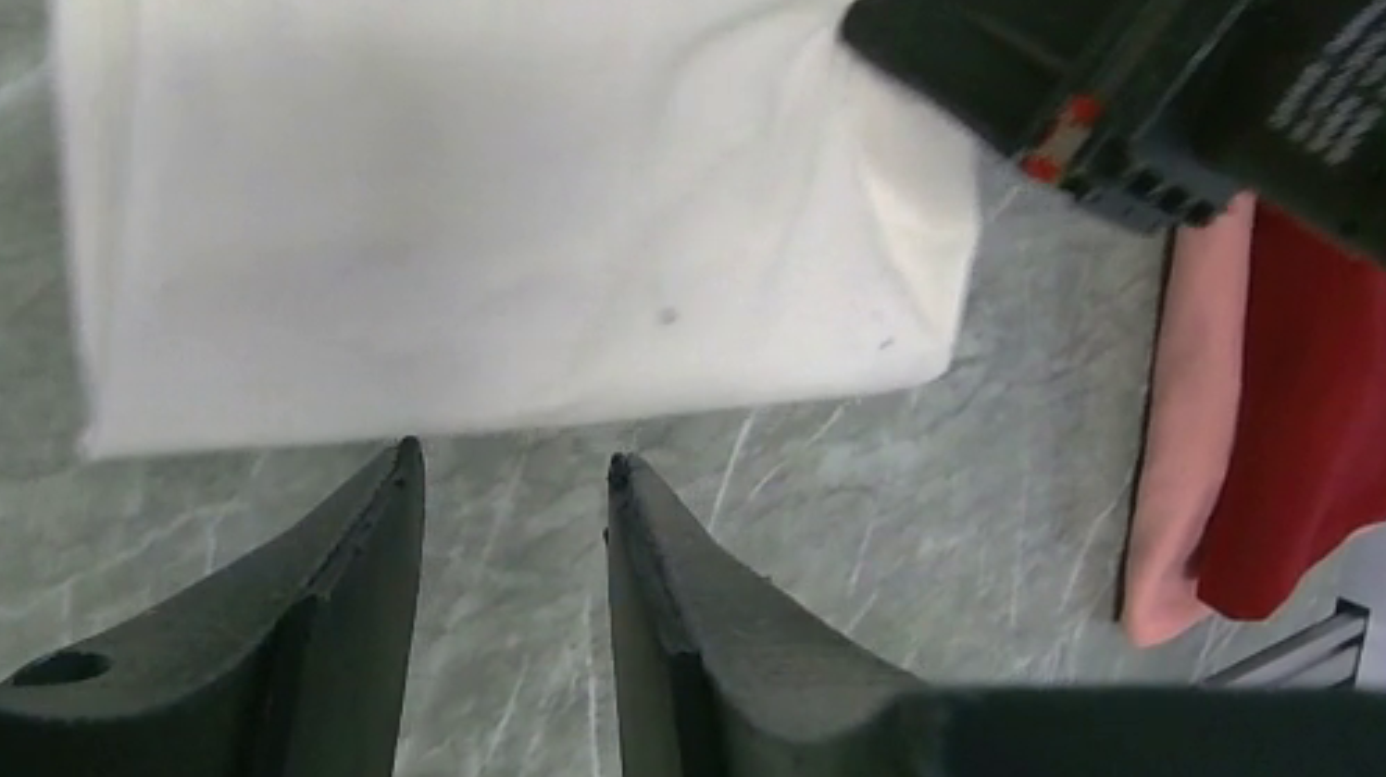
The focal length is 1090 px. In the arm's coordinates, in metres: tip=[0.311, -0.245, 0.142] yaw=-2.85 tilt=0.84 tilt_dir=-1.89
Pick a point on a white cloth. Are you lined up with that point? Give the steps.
White cloth: pixel (470, 123)
Where the gripper would land if lowered vertically: (241, 317)
Offset right in the image ≈ 0.051 m
Offset up in the image ≈ 0.044 m
Image right, in the arm's axes = (cos(yaw), sin(yaw)) = (cos(-2.85), sin(-2.85)) = (-0.958, -0.287)
Image up, in the arm's axes = (-sin(yaw), cos(yaw)) = (0.287, -0.958)
Move = offset right * image right + offset up * image up = 0.051 * (-0.958, -0.287) + 0.044 * (0.287, -0.958) = (-0.036, -0.057) m
Target = tip + move = (0.311, -0.245) + (-0.036, -0.057) = (0.275, -0.302) m
Distance to move = sqrt((-0.036)^2 + (-0.057)^2) = 0.067 m
Lined up (within 0.02 m)? 0.067 >= 0.02, so no
